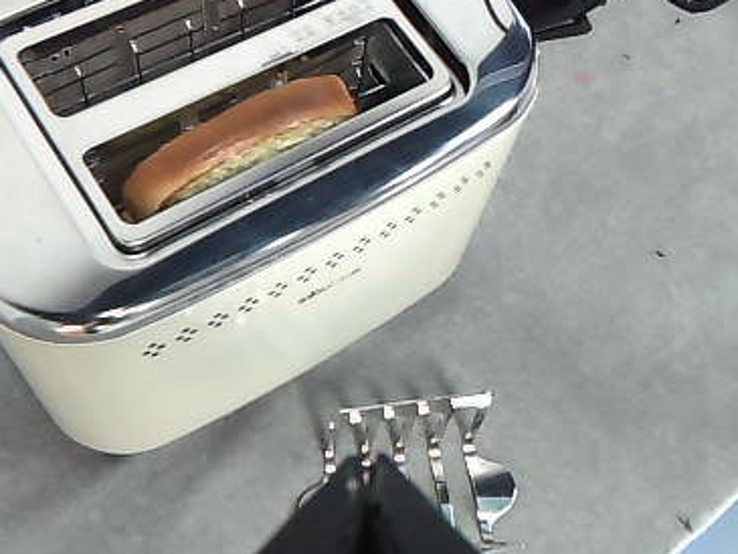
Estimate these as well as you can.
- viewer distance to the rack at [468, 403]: 505 mm.
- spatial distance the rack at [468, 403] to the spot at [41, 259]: 263 mm.
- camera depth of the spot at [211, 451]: 478 mm.
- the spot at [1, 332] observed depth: 331 mm.
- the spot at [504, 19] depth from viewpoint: 388 mm.
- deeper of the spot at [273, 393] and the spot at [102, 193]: The spot at [273, 393].
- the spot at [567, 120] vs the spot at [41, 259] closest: The spot at [41, 259].
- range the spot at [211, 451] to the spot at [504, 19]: 260 mm.
